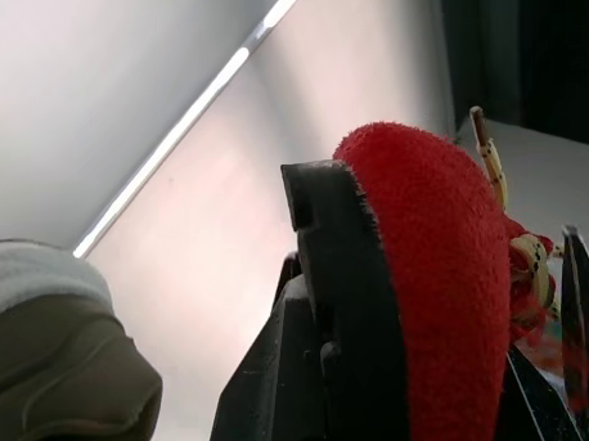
- the red shoe at [444, 268] camera range (cm): 6.0
- the spot at pixel [472, 300]/the spot at pixel [27, 257] closer to camera: spot at pixel [472, 300]
- range to the spot at pixel [116, 378] (cm): 20.4
- estimated depth of the spot at pixel [86, 310] (cm): 22.2
- distance from camera to the spot at pixel [76, 283] (cm): 23.0
- the spot at pixel [291, 360]–the red shoe at [444, 268] distance (cm): 2.4
- camera depth of the spot at pixel [279, 394] (cm): 6.3
- the spot at pixel [279, 394]–the spot at pixel [86, 310] distance (cm): 18.2
